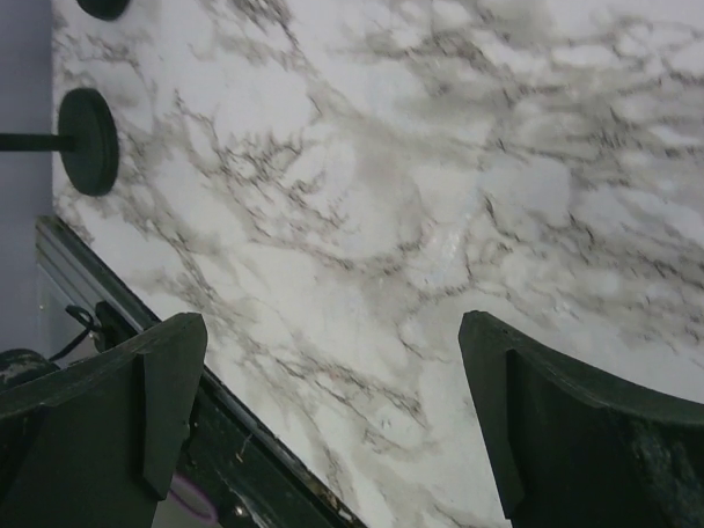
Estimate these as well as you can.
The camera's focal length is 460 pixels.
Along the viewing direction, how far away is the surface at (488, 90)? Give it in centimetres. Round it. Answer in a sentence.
The distance between the lens and the surface at (488, 90) is 21 centimetres.
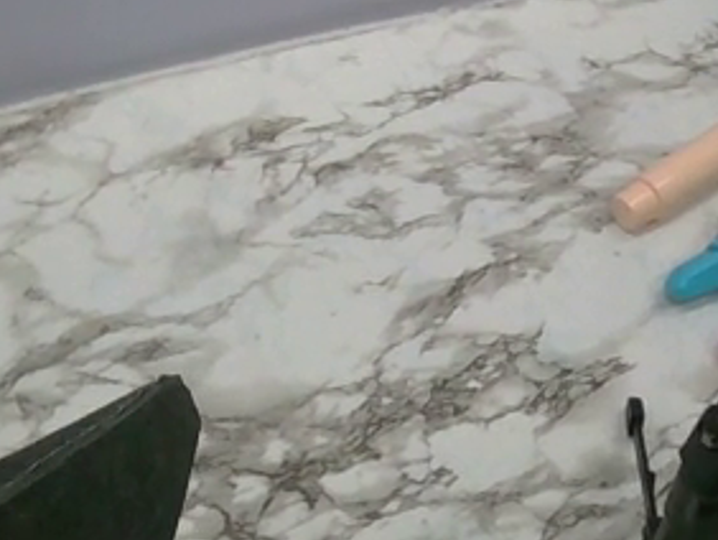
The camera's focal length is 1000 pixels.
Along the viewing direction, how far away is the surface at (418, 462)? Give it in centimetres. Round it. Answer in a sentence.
The distance between the lens and the surface at (418, 462) is 53 centimetres.
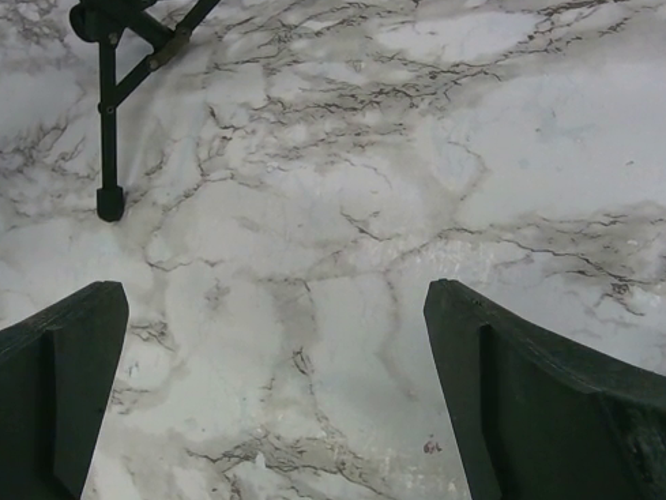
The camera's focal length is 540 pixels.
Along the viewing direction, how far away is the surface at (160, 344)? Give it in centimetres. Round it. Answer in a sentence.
The distance between the lens and the surface at (160, 344) is 29 centimetres.
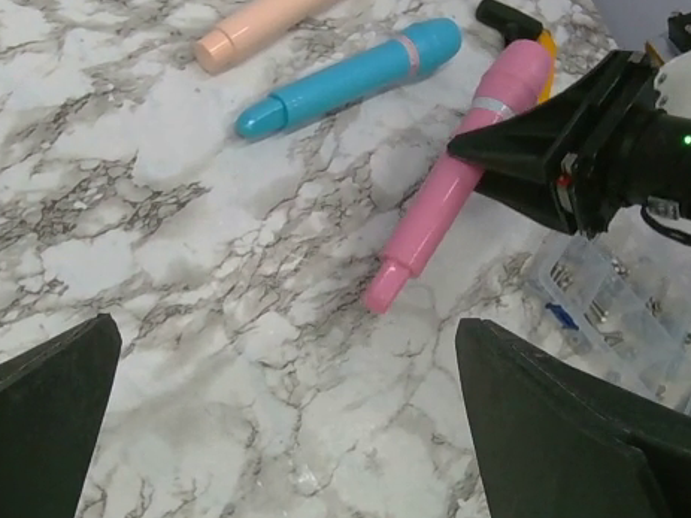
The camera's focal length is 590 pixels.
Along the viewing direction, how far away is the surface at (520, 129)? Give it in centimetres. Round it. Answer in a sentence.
The distance between the lens and the surface at (520, 129) is 39 centimetres.
